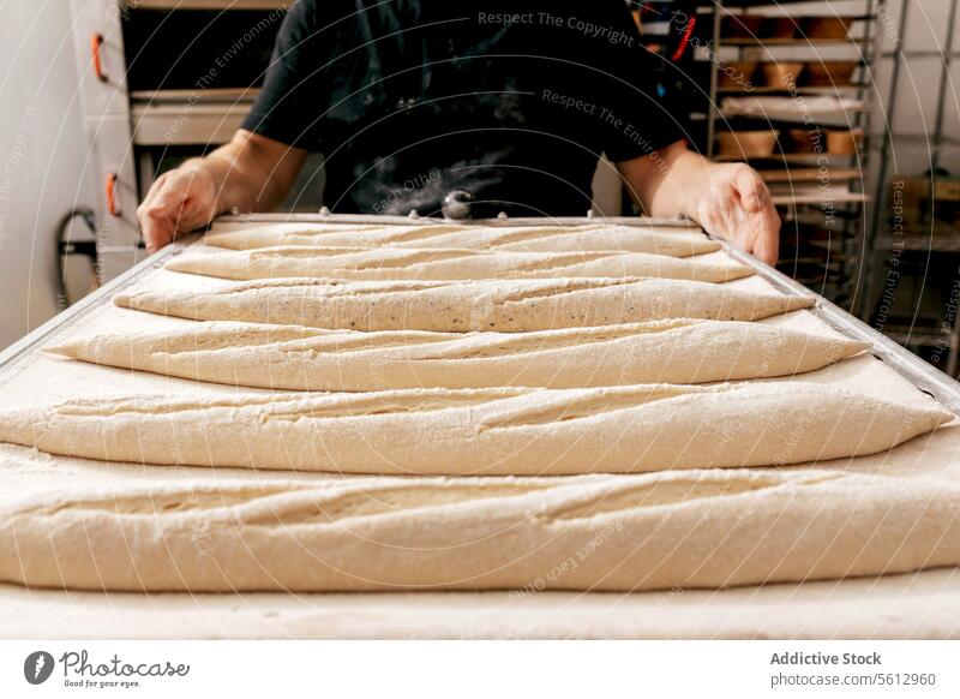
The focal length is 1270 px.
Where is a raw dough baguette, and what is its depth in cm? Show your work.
Position in the image: (465, 356)
Edge pixels: (51, 350), (867, 344)
Size in pixels = √((867 − 51)² + (350 − 344)²) = 816 px
True size ≈ 55.0 cm
Distance = focal length × true size / size in pixels = 1270 × 55.0 / 816 = 85.6 cm
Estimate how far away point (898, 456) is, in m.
0.779
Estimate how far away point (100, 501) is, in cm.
71.9
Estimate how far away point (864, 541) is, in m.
0.711
